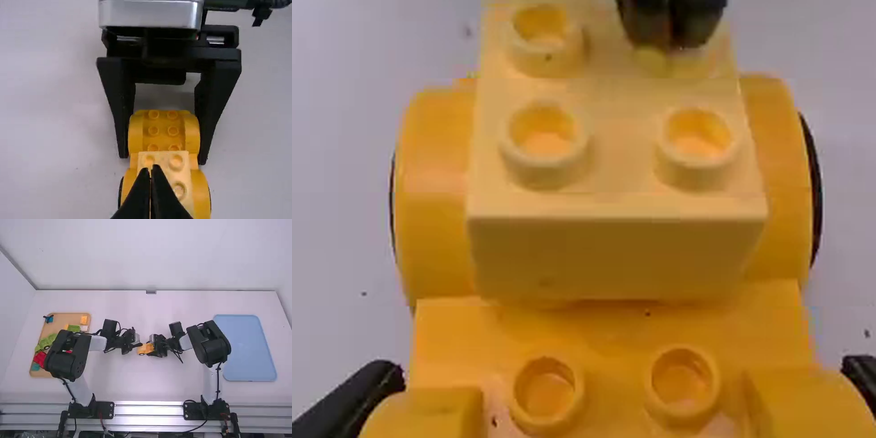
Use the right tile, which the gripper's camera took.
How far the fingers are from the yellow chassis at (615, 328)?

about 1.3 cm

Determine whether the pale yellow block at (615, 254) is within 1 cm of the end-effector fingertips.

no

